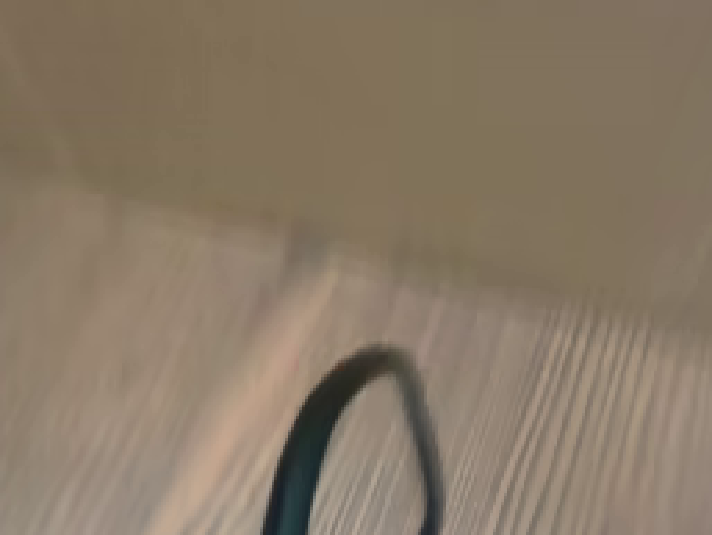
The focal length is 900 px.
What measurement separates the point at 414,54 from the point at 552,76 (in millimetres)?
59

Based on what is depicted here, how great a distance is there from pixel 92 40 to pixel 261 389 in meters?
0.209

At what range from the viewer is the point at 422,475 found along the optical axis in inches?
18.71

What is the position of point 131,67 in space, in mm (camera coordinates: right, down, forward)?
(-117, -103, 468)

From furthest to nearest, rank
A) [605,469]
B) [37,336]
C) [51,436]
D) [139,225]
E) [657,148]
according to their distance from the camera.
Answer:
1. [139,225]
2. [37,336]
3. [51,436]
4. [605,469]
5. [657,148]

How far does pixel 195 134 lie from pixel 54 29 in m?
0.091

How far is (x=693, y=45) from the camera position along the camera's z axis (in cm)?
34.8

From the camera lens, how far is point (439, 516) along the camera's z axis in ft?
1.516

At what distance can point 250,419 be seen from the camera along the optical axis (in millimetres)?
501

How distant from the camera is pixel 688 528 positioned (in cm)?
45.0

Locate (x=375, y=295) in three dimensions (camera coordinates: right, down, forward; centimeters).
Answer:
(1.0, 1.7, 53.8)

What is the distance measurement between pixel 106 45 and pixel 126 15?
0.032 metres

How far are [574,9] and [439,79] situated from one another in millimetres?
72

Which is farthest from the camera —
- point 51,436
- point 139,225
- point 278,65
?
point 139,225

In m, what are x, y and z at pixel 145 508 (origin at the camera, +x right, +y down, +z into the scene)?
(-0.115, 0.132, 0.476)

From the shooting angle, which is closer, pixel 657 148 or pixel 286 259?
pixel 657 148

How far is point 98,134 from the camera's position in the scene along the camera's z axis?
536 mm

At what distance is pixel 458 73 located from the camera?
0.399m

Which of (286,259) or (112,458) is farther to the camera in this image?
(286,259)

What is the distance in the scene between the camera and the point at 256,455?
489mm

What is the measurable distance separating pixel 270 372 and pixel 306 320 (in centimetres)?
4.0

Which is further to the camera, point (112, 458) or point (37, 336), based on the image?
point (37, 336)

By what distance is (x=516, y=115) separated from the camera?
0.408 metres
